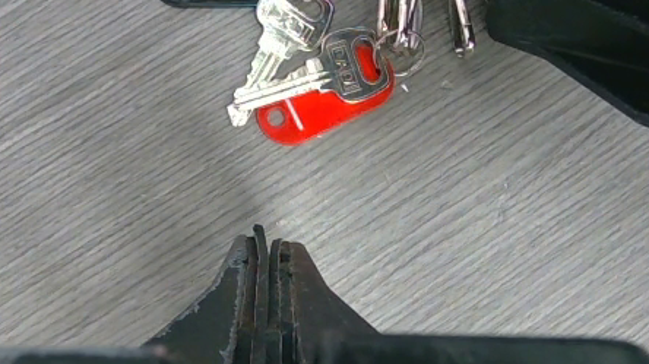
[request] Which lateral direction should the end effector move to get clear of the red-tagged key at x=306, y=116?
[reply] left
[request] Is it true that advancing the gripper 26mm would make its fingertips overshoot the red-tagged key? Return a boolean.
[reply] false
